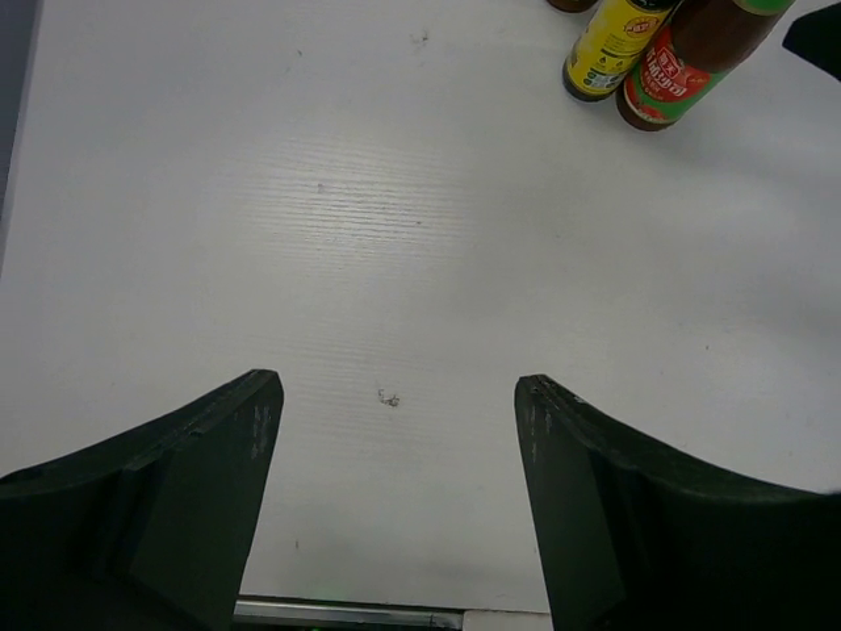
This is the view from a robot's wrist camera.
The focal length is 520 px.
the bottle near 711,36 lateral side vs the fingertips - Right
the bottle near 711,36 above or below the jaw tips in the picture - Above
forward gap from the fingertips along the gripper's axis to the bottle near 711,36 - 22.3 cm
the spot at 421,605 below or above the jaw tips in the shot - Below
